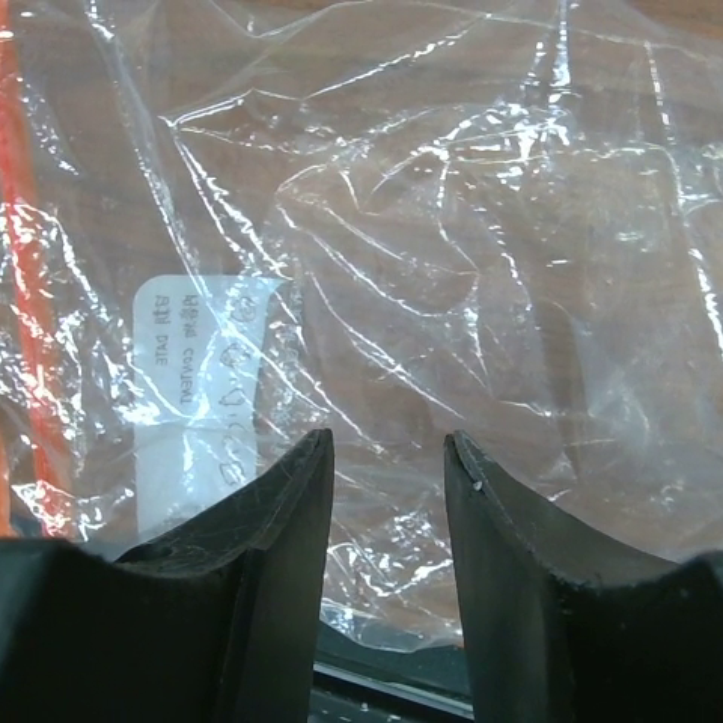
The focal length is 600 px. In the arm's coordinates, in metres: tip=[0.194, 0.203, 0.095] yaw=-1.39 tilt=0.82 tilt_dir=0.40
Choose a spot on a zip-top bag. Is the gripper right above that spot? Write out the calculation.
Zip-top bag: pixel (500, 256)
Going straight down, the gripper lands at: (437, 401)
Offset right in the picture ≈ 0.023 m
Offset up in the picture ≈ 0.055 m
Picture right, in the arm's axes = (cos(yaw), sin(yaw)) = (cos(-1.39), sin(-1.39)) = (0.180, -0.984)
Picture up, in the arm's axes = (-sin(yaw), cos(yaw)) = (0.984, 0.180)
Move = offset right * picture right + offset up * picture up = 0.023 * (0.180, -0.984) + 0.055 * (0.984, 0.180) = (0.058, -0.013) m
New position = tip + move = (0.194, 0.203) + (0.058, -0.013) = (0.252, 0.190) m
Length of the move = sqrt(0.058^2 + (-0.013)^2) = 0.059 m
Lined up (within 0.02 m)? 0.059 >= 0.02, so no
